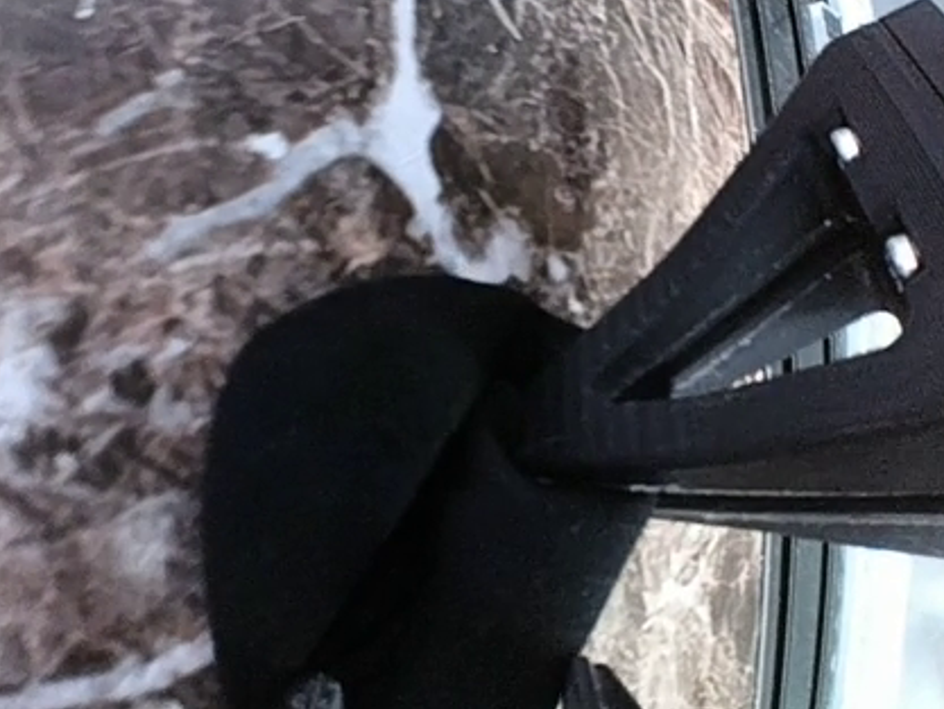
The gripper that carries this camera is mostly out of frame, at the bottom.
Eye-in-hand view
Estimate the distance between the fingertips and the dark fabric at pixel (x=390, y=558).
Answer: 22 mm
